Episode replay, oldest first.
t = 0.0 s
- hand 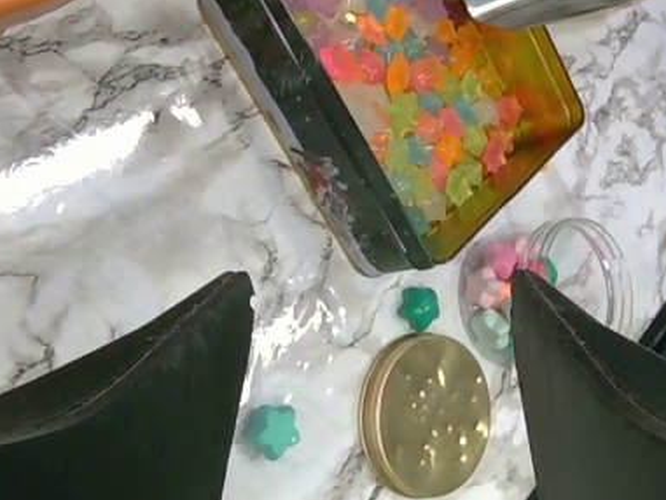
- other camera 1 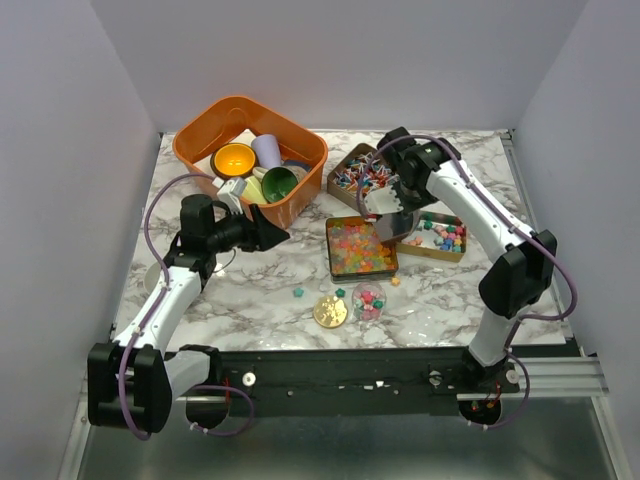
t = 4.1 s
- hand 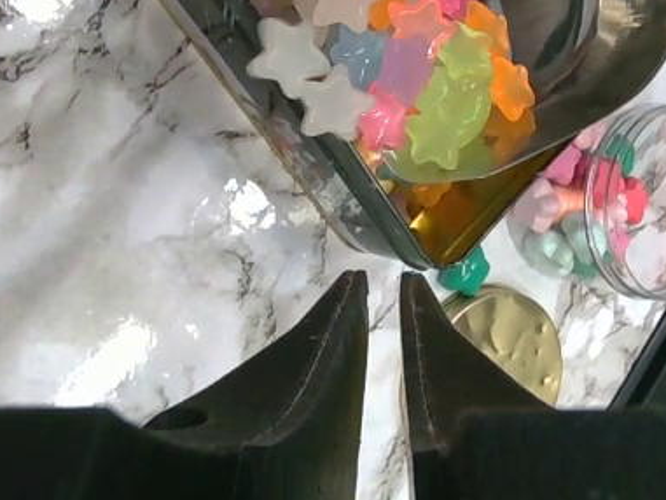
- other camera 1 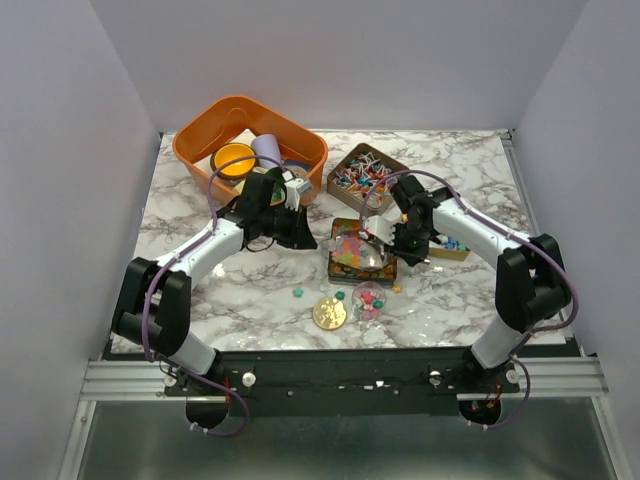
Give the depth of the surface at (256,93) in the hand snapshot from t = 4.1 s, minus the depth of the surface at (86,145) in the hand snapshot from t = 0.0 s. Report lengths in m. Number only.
-0.072
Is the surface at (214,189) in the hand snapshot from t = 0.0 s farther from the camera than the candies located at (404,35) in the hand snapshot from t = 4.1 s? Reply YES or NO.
YES
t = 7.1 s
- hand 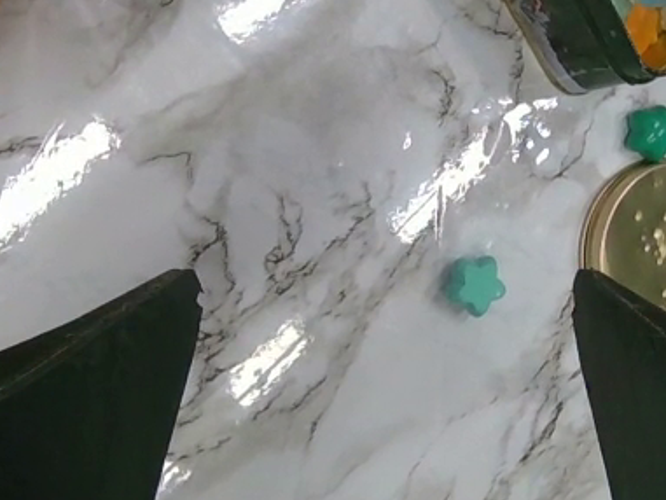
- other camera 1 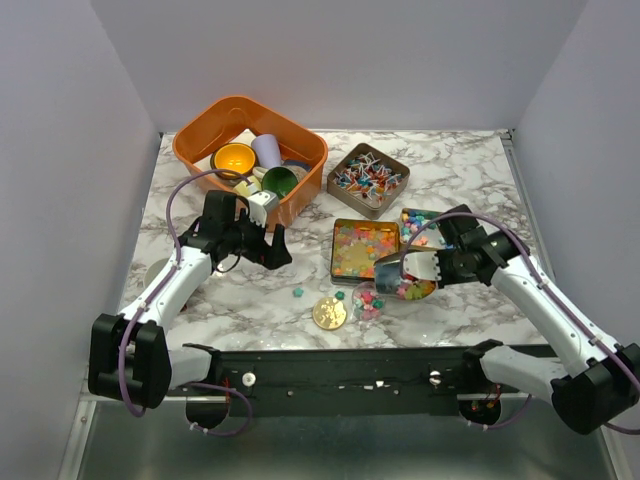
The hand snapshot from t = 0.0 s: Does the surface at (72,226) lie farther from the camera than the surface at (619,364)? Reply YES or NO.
YES
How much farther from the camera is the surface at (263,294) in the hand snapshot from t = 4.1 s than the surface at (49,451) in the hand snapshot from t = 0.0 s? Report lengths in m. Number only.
0.186
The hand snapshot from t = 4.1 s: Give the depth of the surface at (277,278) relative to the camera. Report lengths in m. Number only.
0.258
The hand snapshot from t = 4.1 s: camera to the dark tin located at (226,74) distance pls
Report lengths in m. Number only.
0.227
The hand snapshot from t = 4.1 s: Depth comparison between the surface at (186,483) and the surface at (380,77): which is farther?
surface at (380,77)
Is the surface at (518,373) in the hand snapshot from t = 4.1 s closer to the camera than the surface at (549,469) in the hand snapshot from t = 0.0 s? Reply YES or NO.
NO
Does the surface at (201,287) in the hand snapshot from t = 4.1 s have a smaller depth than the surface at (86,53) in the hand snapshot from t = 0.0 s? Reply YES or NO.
YES
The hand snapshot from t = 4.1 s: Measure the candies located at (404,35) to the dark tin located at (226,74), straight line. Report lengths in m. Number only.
0.066
